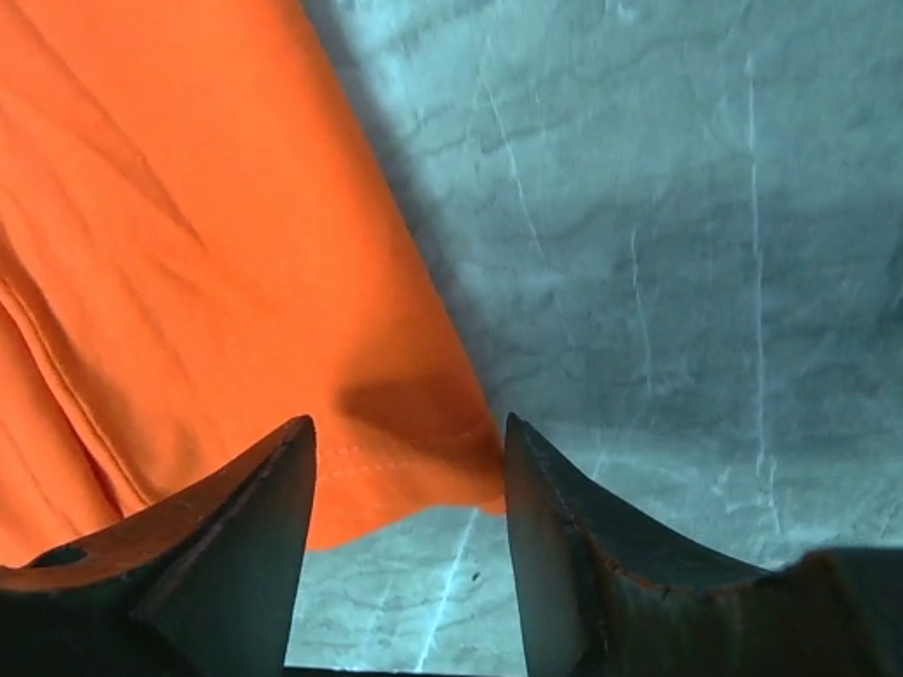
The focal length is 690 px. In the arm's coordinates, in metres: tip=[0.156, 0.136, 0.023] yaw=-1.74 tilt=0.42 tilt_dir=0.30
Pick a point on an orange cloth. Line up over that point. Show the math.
Orange cloth: pixel (141, 254)
Spot straight below the gripper: (417, 412)
Error right in the image ~ -0.061 m
Error up in the image ~ 0.035 m
Image right, in the arm's axes = (cos(yaw), sin(yaw)) = (cos(-1.74), sin(-1.74)) = (-0.168, -0.986)
Image up, in the arm's axes = (-sin(yaw), cos(yaw)) = (0.986, -0.168)
Move = error right * image right + error up * image up = -0.061 * (-0.168, -0.986) + 0.035 * (0.986, -0.168) = (0.045, 0.054) m
Goal = tip + move = (0.156, 0.136) + (0.045, 0.054) = (0.201, 0.190) m
Distance to move = sqrt(0.045**2 + 0.054**2) = 0.070 m
Lined up already (within 0.02 m)? 0.070 >= 0.02, so no
